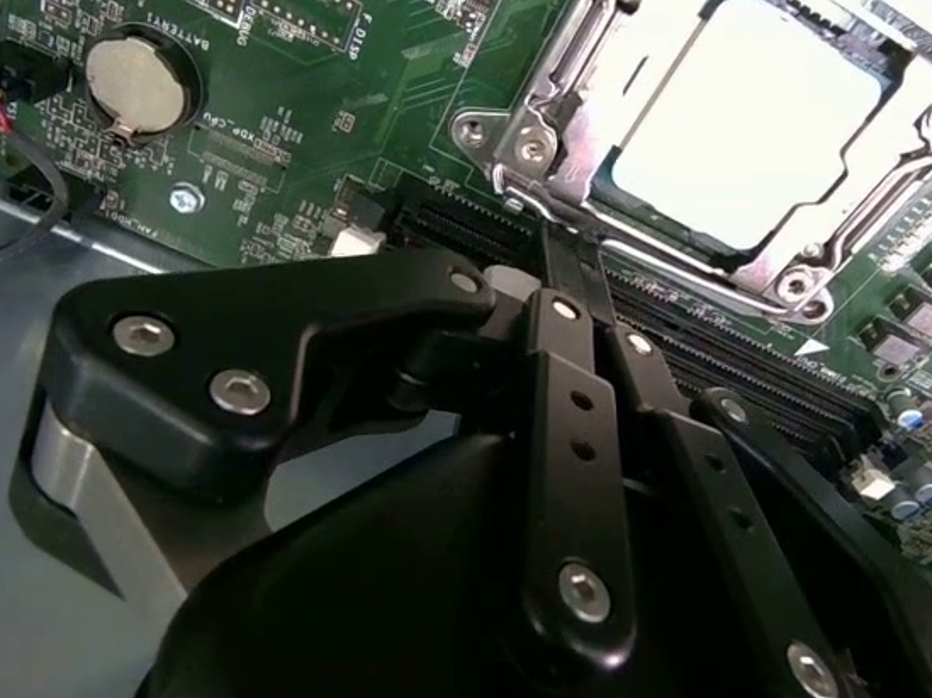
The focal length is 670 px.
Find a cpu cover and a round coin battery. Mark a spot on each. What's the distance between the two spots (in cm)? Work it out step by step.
Cpu cover: at (557, 65), depth ≈ 13.1 cm
Round coin battery: at (138, 82), depth ≈ 13.6 cm
Difference in the image plane ≈ 8.5 cm
Depth difference = 13.6 - 13.1 = 0.5 cm
Straight-line distance = sqrt(difference in the image plane^2 + depth difference^2) = sqrt(8.5^2 + 0.5^2) = 8.5 cm
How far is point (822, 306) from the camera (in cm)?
16.6
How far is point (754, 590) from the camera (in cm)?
7.1
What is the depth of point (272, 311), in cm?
8.4
